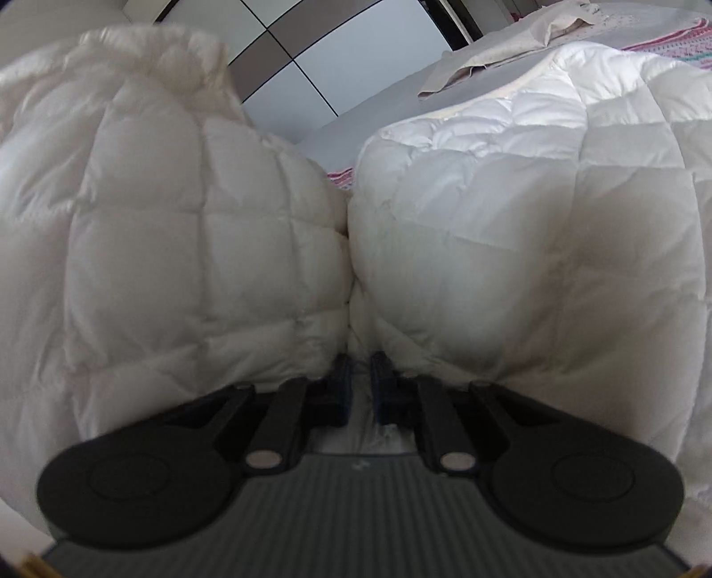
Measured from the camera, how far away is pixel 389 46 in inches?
61.91

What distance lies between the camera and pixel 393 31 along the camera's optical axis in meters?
1.502

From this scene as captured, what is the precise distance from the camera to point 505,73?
1.453ft

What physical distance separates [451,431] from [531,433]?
1.9 centimetres

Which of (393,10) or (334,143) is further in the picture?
(393,10)

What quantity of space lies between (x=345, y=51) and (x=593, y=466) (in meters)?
2.178

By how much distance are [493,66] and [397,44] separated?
1.454 meters

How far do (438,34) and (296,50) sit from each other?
88.9 centimetres

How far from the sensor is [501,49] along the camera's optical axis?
49.1 cm

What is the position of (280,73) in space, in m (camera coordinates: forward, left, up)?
(1.800, 0.521, 1.412)

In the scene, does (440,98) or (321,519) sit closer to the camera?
(321,519)

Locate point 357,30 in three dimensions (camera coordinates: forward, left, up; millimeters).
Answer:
(1528, 13, 1530)

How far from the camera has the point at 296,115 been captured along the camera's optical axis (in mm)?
2011

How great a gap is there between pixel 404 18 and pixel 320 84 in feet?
2.270

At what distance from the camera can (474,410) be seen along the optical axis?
0.084 meters

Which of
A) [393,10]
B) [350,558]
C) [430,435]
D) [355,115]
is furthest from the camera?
[393,10]

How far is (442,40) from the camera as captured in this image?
58.76 inches

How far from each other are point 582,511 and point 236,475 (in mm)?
62

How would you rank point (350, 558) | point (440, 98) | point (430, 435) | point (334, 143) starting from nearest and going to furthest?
point (350, 558), point (430, 435), point (440, 98), point (334, 143)

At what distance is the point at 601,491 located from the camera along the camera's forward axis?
3.8 centimetres

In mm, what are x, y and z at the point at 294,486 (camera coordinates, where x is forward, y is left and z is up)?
(49, 11, -35)

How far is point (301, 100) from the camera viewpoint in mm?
1928

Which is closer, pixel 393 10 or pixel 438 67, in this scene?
pixel 438 67
